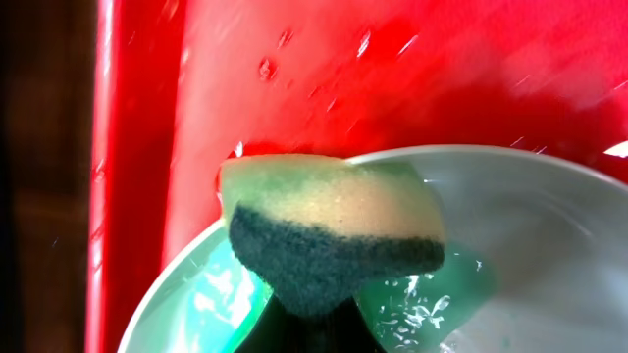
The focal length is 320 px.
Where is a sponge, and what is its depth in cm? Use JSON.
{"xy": [335, 222], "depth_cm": 7.6}
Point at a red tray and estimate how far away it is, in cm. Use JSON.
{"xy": [349, 77], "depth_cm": 8.7}
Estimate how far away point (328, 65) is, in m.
0.087
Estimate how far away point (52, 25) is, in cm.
8.5
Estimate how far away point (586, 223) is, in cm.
9.6
